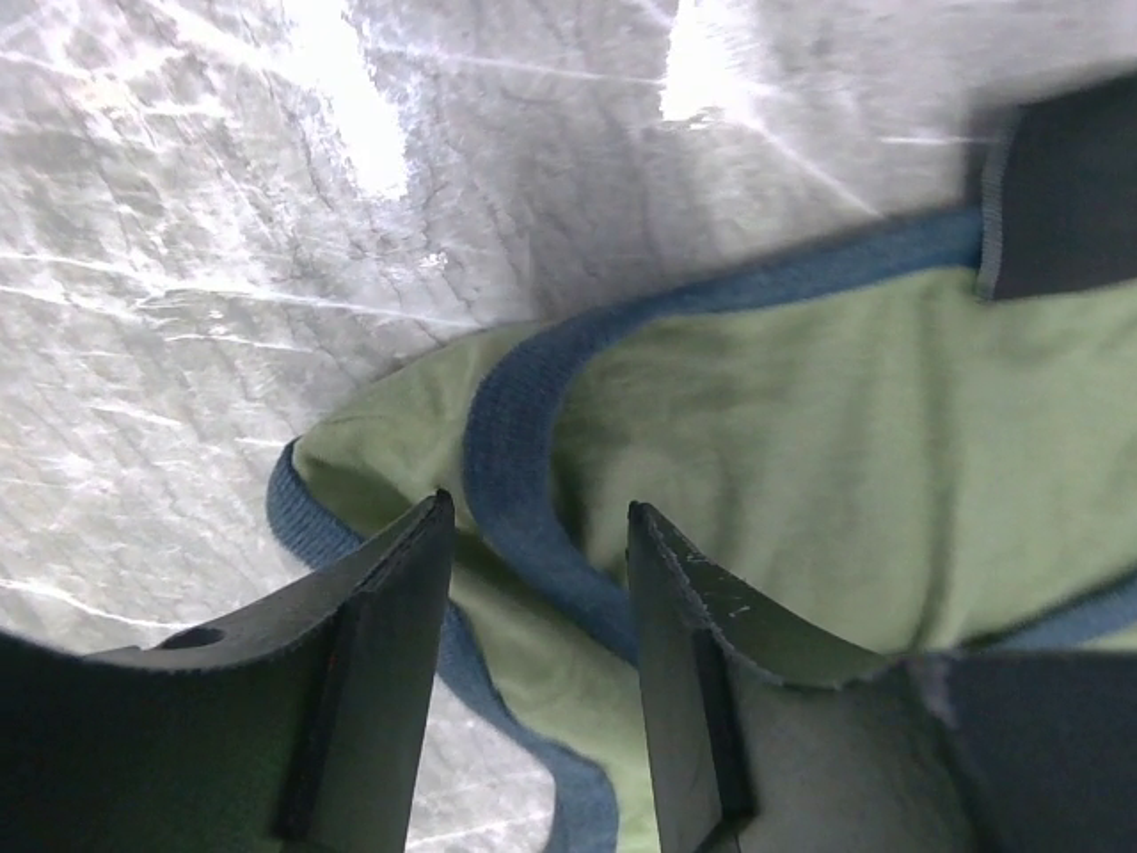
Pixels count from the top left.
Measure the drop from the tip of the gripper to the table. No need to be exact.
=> 20 mm
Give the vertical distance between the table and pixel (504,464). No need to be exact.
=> 17 mm
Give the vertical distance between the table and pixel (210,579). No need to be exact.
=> 0 mm
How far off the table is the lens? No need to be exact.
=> 142 mm
